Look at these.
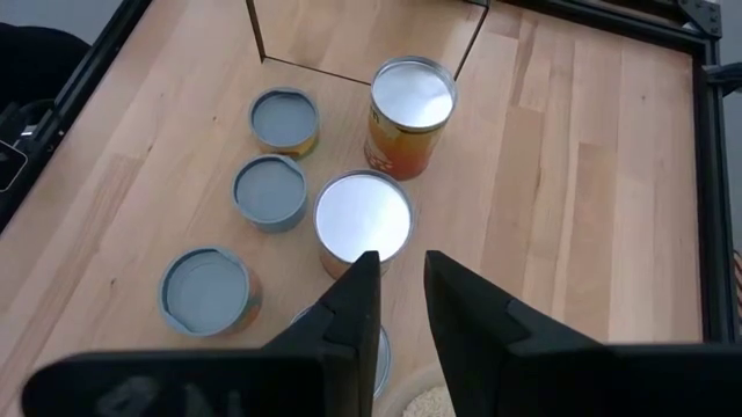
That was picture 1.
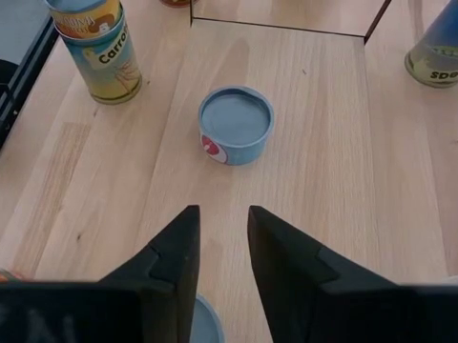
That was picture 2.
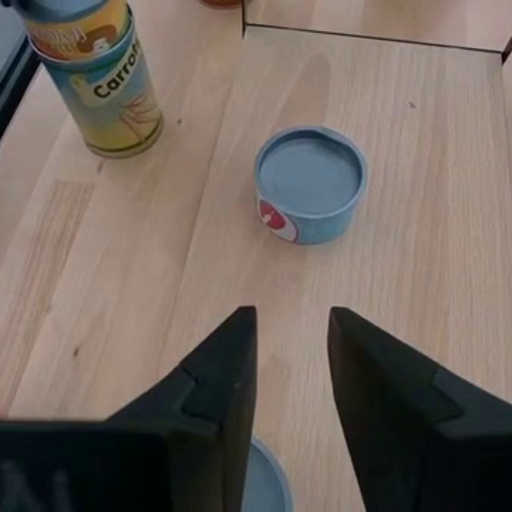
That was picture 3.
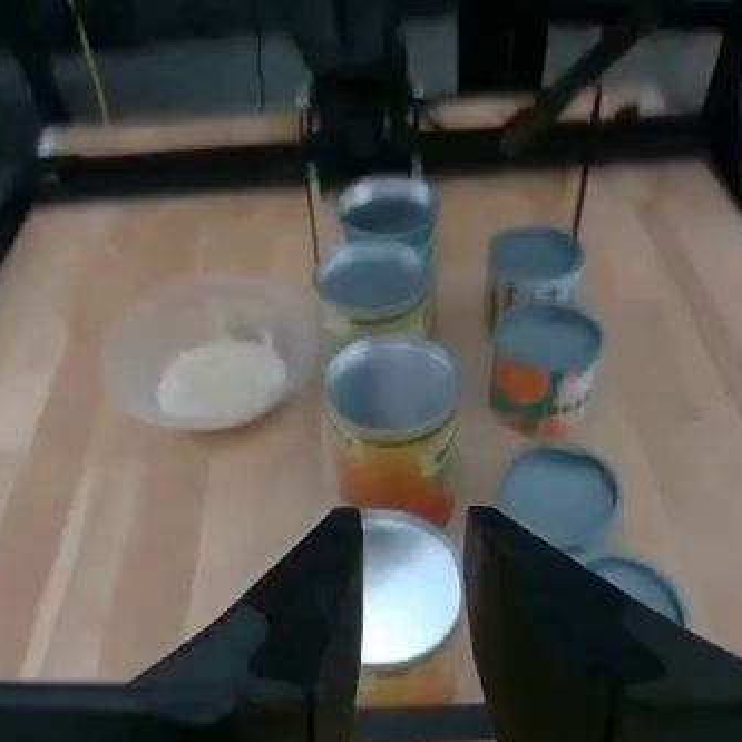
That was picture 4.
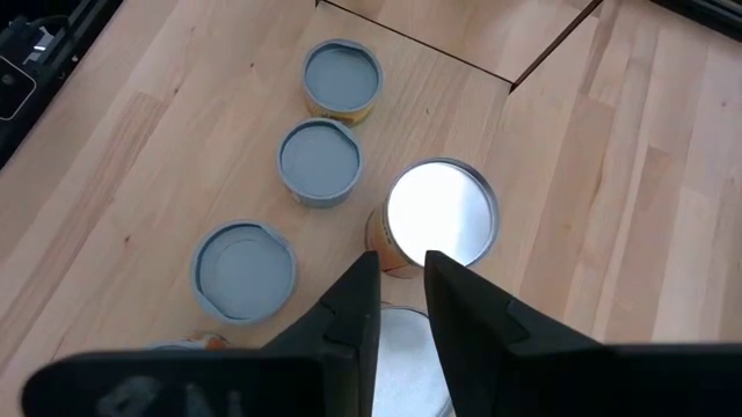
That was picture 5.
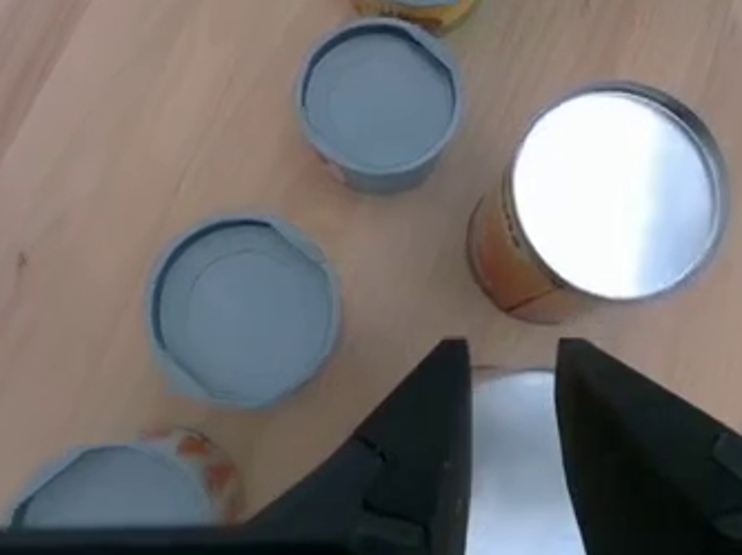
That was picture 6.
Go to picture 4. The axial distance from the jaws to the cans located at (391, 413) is 226 mm.
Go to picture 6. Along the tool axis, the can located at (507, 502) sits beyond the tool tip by 65 mm.
